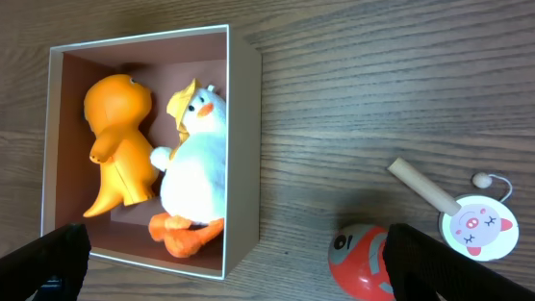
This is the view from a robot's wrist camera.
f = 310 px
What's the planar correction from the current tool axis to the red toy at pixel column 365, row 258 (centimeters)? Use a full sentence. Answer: The horizontal and vertical correction to target the red toy at pixel column 365, row 258 is 9.5 cm right and 10.8 cm down.
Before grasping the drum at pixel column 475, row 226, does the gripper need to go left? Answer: Nope
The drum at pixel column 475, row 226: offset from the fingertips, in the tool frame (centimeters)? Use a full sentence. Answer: In gripper coordinates, the offset from the fingertips to the drum at pixel column 475, row 226 is 18.8 cm right, 9.8 cm down and 11.5 cm forward.
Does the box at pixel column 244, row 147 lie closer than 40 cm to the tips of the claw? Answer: Yep
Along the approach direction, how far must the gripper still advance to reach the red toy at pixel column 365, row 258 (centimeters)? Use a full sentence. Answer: The red toy at pixel column 365, row 258 lies ahead of the gripper tips, along the gripper axis, by 9.3 cm.
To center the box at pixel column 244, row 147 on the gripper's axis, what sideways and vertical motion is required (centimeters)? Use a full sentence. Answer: The in-plane displacement from the gripper axis to the box at pixel column 244, row 147 amounts to 1.0 cm right and 5.7 cm down.
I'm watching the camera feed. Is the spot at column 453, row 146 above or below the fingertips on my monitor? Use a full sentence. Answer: In the photo, the spot at column 453, row 146 is above the fingertips.
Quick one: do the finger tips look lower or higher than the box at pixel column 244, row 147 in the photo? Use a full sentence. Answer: The finger tips are lower in the photo.
